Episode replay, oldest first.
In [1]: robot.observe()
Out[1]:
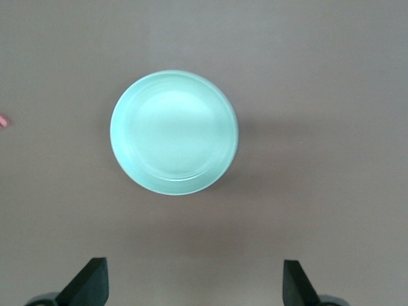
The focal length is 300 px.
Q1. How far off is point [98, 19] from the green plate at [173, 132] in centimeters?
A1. about 20.1 centimetres

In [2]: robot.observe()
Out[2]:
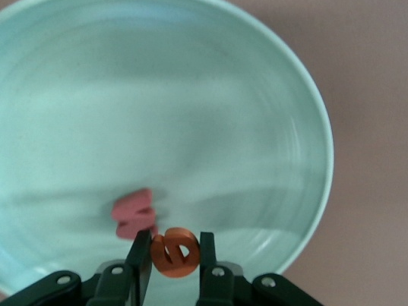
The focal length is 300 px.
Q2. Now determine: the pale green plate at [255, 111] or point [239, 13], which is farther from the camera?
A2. the pale green plate at [255, 111]

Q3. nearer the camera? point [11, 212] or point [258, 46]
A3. point [258, 46]

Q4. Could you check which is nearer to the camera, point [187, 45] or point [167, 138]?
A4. point [187, 45]

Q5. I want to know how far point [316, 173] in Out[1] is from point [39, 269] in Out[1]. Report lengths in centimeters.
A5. about 54.0 centimetres

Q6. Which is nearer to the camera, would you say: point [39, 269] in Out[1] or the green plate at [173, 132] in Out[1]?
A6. the green plate at [173, 132] in Out[1]

